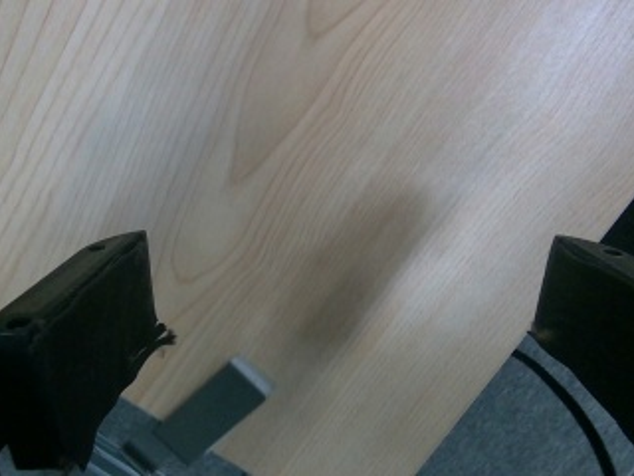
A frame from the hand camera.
Measure the spot at pixel <331, 256> to the spot at pixel <514, 114>, straight line. Give it in centimetres.
7.9
Need depth of the spot at pixel <389, 32> from the camera. Give it in centimetres.
14.5
what depth is the spot at pixel <514, 114> at
Give it in centimetres.
14.8
Is the spot at pixel <220, 369> less than 7cm away from where the picture was taken?
No
How far is the spot at pixel <389, 32> away from the spot at pixel <490, 246>, in centimetres?
8.2
How far does the camera sit from the spot at pixel <256, 377>, in centimetres?
16.2
The spot at pixel <331, 256>: less than 30cm from camera?
Yes
Distance of the spot at pixel <490, 246> from the lens, in centimetres?
15.4
